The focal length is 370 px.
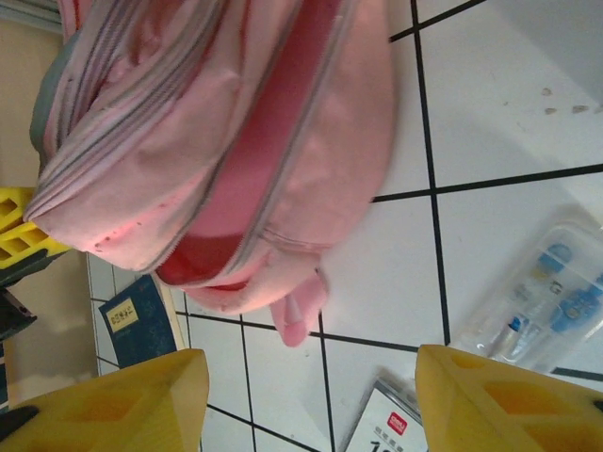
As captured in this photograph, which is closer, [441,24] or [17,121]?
[441,24]

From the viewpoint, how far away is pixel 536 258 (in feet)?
0.63

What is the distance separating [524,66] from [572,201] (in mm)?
73

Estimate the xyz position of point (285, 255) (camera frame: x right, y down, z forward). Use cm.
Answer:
(-1.0, 1.6, 23.8)

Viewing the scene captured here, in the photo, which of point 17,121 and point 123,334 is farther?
point 17,121

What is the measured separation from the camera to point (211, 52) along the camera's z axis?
0.18 metres

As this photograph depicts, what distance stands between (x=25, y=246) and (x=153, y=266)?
90 mm

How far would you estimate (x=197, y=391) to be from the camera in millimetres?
86

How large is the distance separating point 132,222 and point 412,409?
0.20 metres

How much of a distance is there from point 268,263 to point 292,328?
2.97 inches

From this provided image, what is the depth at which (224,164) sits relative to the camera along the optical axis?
0.20 m

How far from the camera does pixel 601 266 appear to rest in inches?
6.78

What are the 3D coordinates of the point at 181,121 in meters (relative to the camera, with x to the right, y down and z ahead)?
(-0.059, -0.053, 0.181)

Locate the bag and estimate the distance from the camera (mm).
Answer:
[217,141], 188 mm

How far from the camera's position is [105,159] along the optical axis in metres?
0.18

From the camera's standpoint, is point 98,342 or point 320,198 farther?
point 98,342

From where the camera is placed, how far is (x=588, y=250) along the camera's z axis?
0.18 metres

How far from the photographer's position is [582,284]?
177 mm
